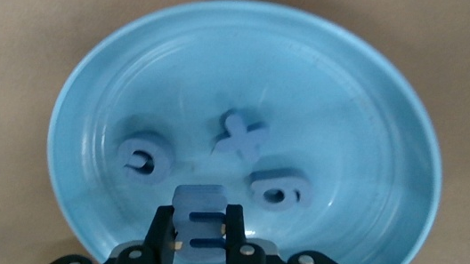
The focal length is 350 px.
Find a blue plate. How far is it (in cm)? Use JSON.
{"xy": [349, 124], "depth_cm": 17.1}
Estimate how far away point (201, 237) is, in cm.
14.4
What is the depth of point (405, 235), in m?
0.17
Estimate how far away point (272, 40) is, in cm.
15.7
